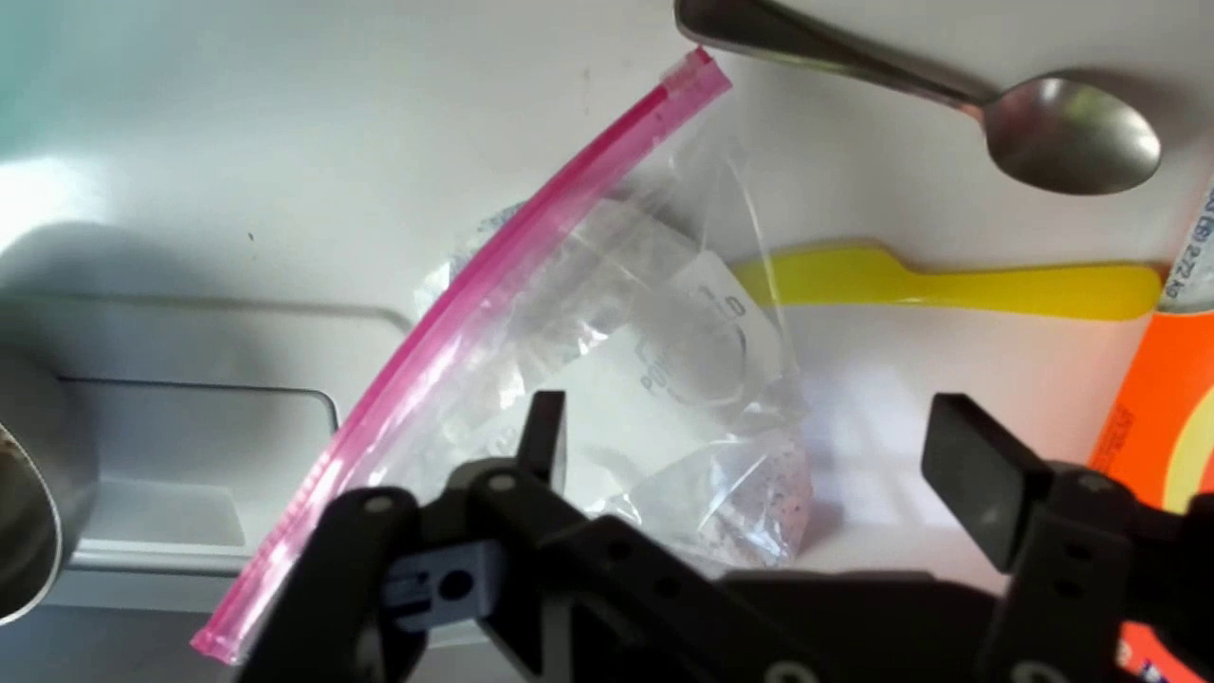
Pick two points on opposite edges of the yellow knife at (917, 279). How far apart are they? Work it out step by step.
Actual size ~ 14.5 cm
Edge pixels: (773, 272), (1159, 291)
Size in pixels = sqrt((1159 - 773)**2 + (291 - 272)**2) = 386 px
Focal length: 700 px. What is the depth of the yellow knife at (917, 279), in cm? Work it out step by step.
Distance from the camera = focal length * actual size / size in pixels = 700 * 14.5 / 386 = 26.3 cm
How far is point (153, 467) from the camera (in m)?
0.316
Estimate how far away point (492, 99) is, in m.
0.242
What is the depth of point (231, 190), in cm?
25.9
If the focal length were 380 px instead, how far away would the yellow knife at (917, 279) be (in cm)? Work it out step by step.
Distance from the camera = focal length * actual size / size in pixels = 380 * 14.5 / 386 = 14.3 cm
